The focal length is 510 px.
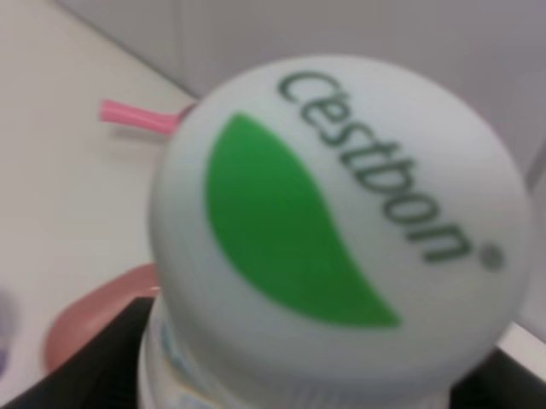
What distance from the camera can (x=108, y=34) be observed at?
2.309 ft

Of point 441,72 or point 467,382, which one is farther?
point 441,72

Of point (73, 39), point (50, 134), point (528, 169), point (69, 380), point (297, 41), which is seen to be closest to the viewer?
point (69, 380)

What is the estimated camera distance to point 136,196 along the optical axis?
0.52 meters

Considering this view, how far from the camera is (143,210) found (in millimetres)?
503

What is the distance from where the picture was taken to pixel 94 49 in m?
0.70

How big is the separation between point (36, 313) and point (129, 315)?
35.3cm

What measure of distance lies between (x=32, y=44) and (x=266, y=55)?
14.26 inches

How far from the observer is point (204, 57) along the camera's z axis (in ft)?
1.91

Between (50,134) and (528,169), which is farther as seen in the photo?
(50,134)

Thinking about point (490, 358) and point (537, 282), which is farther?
point (537, 282)

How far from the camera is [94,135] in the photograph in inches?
22.64

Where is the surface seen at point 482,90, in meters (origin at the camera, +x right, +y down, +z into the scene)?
(0.154, -0.086, 0.379)

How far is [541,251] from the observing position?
16.18 inches

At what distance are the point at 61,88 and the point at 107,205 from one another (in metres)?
0.21

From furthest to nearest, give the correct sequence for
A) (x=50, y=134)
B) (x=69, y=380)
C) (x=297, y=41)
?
(x=50, y=134) → (x=297, y=41) → (x=69, y=380)

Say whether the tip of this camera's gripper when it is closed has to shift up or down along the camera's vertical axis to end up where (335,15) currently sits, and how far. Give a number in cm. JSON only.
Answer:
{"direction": "up", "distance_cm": 19.2}

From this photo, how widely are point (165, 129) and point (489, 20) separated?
312 millimetres

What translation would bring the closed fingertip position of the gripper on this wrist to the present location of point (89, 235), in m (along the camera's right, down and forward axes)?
(-0.172, -0.006, 0.355)

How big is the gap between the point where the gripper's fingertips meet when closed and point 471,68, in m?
0.32

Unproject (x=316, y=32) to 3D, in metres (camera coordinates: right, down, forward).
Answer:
(0.040, -0.155, 0.456)

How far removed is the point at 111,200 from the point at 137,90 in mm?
193

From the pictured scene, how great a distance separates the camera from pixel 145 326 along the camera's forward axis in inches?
3.99

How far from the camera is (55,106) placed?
601mm

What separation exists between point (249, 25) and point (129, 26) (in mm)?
223

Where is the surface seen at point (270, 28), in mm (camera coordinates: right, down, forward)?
(-1, -171, 492)

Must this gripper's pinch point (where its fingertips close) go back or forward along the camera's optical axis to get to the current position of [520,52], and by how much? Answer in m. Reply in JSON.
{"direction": "forward", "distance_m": 0.227}
